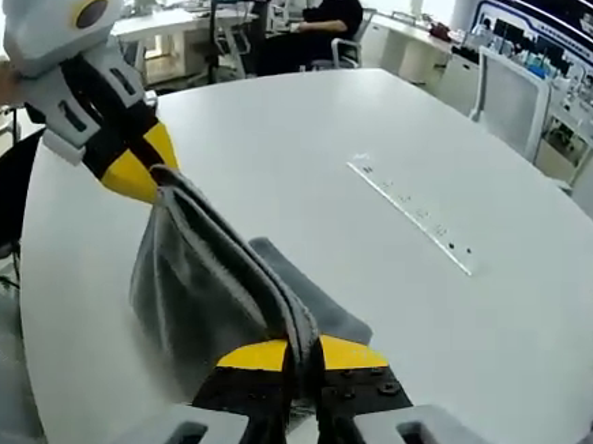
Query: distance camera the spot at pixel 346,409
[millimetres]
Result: 64
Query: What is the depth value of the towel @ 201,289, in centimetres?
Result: 16.3
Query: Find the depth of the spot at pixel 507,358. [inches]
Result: 10.5
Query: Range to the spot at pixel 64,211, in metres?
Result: 0.347
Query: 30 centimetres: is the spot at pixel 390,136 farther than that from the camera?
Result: yes
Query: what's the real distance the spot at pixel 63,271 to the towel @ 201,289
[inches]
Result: 10.8
